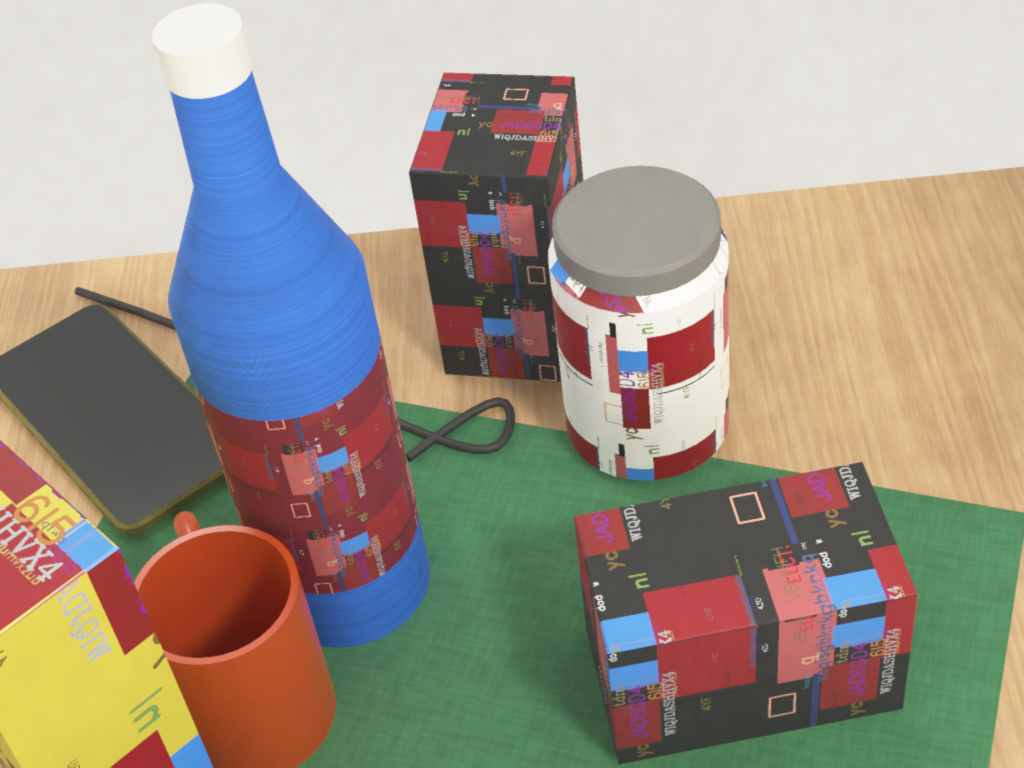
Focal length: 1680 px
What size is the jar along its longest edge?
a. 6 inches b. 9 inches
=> a.
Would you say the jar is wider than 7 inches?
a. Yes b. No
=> b.
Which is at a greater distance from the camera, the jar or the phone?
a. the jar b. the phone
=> b.
